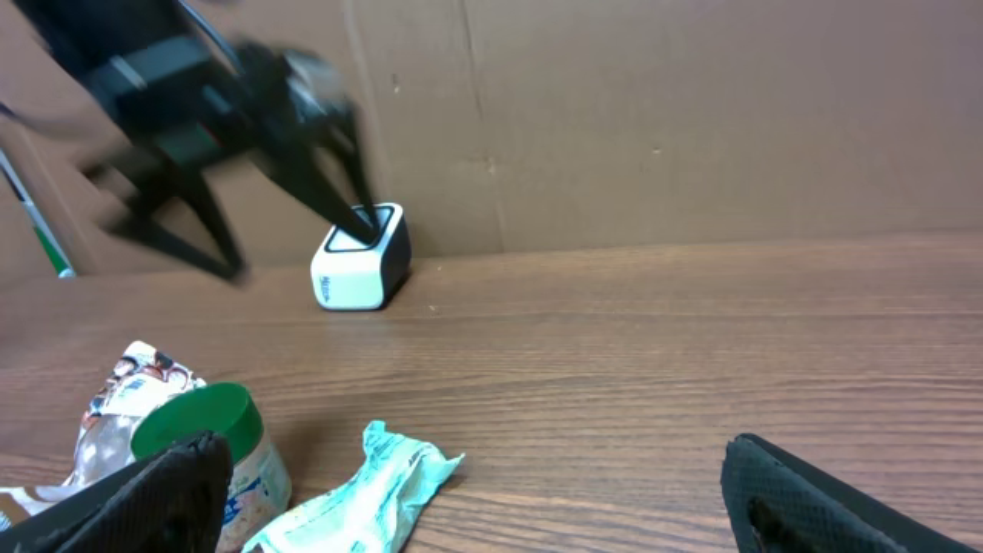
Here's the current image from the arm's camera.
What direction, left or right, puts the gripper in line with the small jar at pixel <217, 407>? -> Left
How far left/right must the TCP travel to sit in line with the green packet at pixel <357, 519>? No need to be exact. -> 73 mm left
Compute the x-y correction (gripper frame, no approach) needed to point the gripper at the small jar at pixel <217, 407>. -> 164 mm left; 126 mm down
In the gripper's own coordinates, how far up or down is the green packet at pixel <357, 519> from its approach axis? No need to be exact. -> 168 mm down
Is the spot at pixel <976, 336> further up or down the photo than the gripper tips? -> Up
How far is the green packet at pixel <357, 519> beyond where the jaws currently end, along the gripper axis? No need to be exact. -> 122 mm
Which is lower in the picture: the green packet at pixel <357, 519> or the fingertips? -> The green packet at pixel <357, 519>
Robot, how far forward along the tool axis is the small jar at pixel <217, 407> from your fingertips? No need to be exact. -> 165 mm
